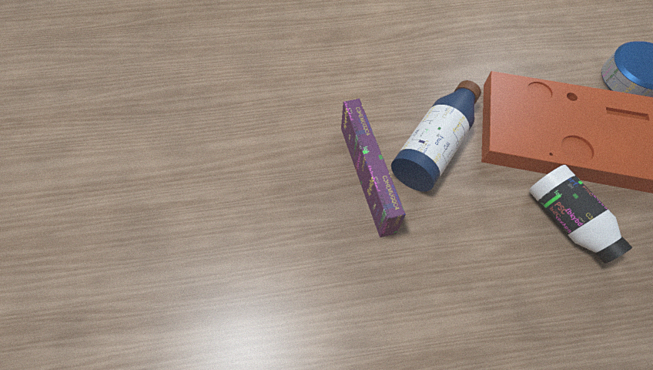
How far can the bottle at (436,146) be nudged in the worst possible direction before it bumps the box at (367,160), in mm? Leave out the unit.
15
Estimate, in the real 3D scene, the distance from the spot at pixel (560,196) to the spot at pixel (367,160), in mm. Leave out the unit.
205
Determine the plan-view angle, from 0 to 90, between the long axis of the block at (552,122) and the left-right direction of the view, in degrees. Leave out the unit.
12
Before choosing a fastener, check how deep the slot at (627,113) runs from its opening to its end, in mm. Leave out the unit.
5
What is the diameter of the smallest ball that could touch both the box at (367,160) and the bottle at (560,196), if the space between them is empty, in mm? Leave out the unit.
156
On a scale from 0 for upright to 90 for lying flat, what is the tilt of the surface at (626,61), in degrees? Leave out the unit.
89
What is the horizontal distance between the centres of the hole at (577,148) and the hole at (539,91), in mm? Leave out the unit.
88
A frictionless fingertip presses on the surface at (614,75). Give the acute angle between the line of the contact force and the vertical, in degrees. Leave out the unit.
90
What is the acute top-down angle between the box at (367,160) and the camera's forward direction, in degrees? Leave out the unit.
17
